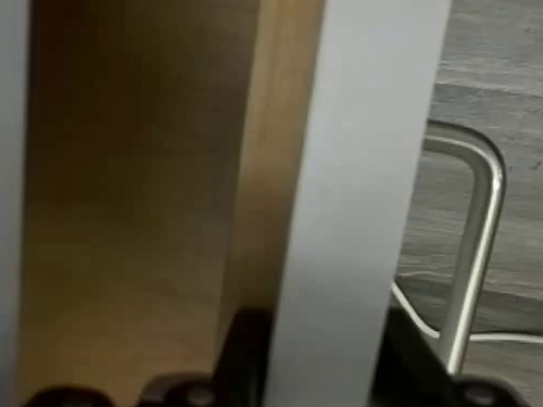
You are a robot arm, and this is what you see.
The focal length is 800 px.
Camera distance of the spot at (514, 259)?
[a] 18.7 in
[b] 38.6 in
b
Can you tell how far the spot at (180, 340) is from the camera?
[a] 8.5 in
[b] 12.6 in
a
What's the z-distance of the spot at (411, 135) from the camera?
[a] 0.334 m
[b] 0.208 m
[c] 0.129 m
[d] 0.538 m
c
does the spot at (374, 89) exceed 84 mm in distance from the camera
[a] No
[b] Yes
b
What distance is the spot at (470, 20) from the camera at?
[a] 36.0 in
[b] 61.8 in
a
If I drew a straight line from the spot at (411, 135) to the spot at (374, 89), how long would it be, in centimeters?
0.9 cm
